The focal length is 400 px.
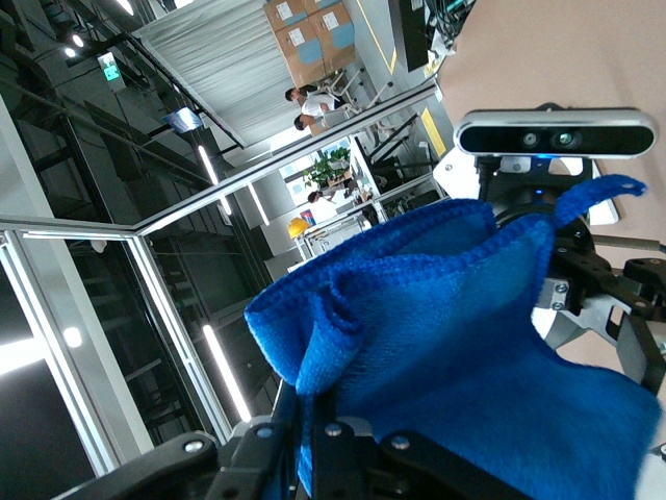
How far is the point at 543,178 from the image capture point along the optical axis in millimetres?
259

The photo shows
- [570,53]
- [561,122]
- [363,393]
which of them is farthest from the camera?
[570,53]

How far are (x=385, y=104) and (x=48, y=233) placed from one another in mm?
975

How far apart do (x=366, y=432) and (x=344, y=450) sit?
0.02 m

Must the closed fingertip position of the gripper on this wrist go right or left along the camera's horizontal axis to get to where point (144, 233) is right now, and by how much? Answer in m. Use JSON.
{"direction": "left", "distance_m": 0.618}

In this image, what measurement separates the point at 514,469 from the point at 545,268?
8.0 cm

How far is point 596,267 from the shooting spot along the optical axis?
24.4 cm

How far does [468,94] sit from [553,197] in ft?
3.04

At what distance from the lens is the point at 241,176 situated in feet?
4.29

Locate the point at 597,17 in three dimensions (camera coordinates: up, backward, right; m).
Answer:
(0.354, -0.602, 0.396)

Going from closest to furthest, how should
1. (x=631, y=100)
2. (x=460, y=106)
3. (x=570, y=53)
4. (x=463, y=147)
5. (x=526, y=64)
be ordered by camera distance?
(x=463, y=147)
(x=631, y=100)
(x=570, y=53)
(x=526, y=64)
(x=460, y=106)

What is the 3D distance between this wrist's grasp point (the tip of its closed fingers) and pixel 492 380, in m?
0.08

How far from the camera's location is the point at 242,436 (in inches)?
4.56

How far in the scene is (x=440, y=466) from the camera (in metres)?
0.10

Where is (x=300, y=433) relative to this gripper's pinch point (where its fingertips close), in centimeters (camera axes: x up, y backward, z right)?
(-0.1, 2.9, -0.1)

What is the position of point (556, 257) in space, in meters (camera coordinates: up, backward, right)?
(-0.004, -0.256, 0.141)

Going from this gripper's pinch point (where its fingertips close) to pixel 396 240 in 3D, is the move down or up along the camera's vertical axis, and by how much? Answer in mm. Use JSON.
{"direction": "up", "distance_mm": 64}

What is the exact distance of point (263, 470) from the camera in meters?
0.09

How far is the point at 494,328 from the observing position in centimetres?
17.4

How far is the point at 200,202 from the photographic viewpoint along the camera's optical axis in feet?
4.40

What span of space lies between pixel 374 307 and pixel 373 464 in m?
0.06

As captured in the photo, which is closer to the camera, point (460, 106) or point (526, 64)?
point (526, 64)

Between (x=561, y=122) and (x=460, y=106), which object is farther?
(x=460, y=106)

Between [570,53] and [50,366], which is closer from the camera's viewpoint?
[570,53]

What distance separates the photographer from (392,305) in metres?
0.15

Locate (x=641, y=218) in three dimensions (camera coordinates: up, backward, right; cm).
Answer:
(5.7, -68.5, 52.6)

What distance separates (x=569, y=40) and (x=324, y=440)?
31.25 inches
